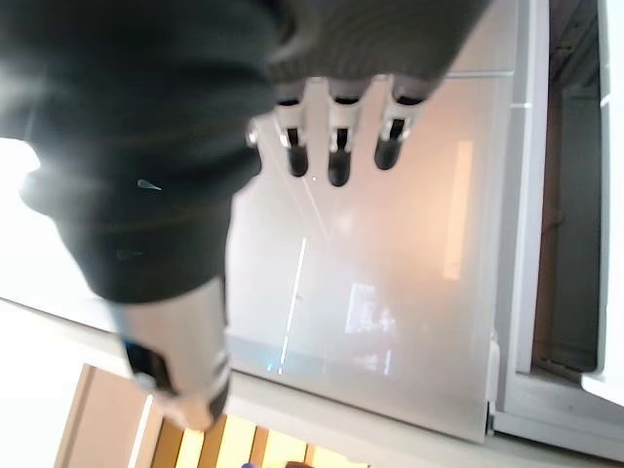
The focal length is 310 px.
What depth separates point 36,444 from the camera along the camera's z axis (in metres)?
0.656

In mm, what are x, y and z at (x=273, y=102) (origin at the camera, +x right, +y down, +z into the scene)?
(-5, -30, 64)

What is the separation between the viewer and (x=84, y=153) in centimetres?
5.2

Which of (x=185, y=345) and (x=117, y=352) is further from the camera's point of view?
(x=117, y=352)

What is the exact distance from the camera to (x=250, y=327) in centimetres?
46.3

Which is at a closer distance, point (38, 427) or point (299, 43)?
point (299, 43)

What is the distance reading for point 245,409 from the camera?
0.363 m

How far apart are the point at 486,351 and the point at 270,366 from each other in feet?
0.907

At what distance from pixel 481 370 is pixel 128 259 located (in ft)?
1.378

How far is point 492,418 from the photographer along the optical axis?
36.9 centimetres

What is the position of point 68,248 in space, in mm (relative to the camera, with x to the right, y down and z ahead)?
(-46, 0, 61)

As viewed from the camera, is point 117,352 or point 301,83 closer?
point 301,83

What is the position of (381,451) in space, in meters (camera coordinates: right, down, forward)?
(0.084, 0.203, 0.309)

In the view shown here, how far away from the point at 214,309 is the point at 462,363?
0.386 meters

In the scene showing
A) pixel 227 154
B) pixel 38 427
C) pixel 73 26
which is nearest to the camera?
pixel 73 26

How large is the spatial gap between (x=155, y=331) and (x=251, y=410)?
33.6cm

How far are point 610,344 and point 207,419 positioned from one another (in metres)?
0.443

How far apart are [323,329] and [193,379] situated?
0.361 m

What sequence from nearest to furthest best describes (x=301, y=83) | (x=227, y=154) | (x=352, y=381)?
(x=227, y=154) → (x=301, y=83) → (x=352, y=381)

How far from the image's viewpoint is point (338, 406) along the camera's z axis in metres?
0.390

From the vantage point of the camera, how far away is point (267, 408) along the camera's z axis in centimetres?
35.8

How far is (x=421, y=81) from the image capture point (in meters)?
0.089

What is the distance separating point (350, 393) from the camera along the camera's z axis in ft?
1.305
